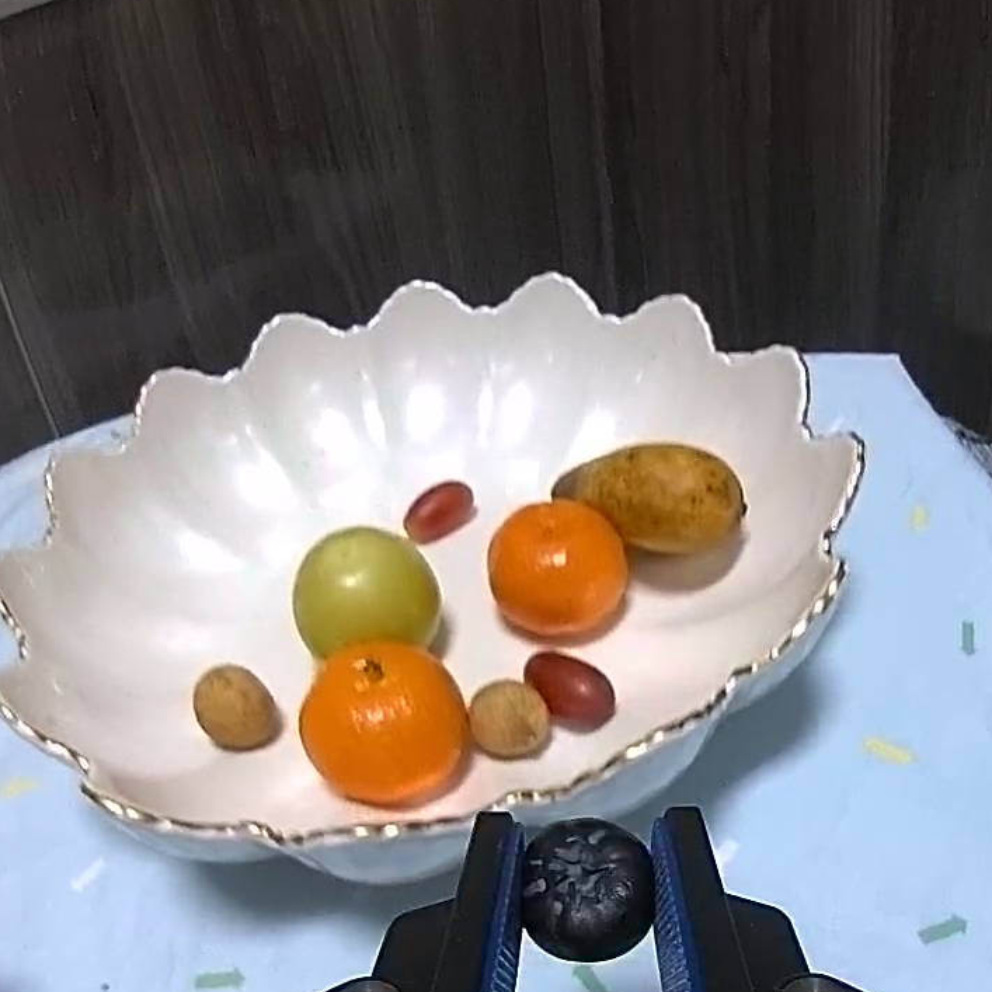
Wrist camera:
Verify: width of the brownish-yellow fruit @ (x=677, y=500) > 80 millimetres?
No

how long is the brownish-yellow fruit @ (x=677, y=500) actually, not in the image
60 millimetres

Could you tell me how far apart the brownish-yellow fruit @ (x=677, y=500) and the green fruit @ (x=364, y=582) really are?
100 millimetres

